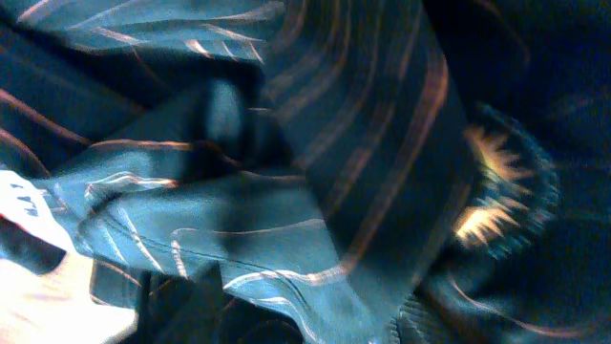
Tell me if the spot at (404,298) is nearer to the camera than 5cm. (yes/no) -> no
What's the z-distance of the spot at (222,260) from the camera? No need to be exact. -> Looks like 10cm.
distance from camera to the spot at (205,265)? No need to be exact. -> That's 10cm.
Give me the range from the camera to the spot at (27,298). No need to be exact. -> It's 23cm away.
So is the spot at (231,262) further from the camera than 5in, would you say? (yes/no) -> no
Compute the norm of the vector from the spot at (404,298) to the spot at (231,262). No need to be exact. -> About 5cm.
